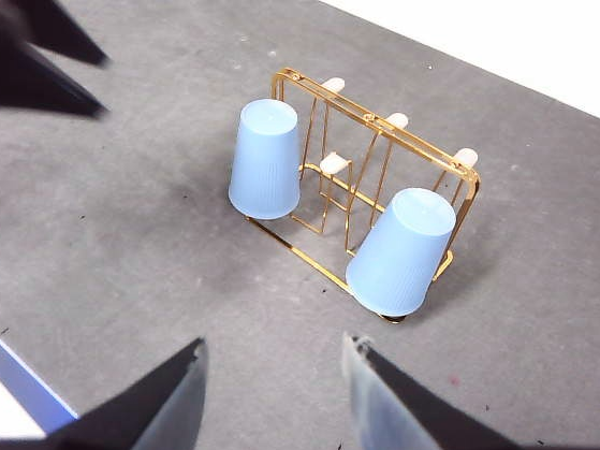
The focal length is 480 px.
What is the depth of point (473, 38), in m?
0.778
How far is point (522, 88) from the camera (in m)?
0.765
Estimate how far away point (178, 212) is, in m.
0.587
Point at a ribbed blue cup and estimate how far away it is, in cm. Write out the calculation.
Location: (265, 176)
Endpoints: (264, 99), (264, 218)
Apparent size = 218 − 99 = 119 px
Real size ≈ 12.1 cm
Distance from the camera = focal length × real size / apparent size = 480 × 12.1 / 119 = 48.8 cm
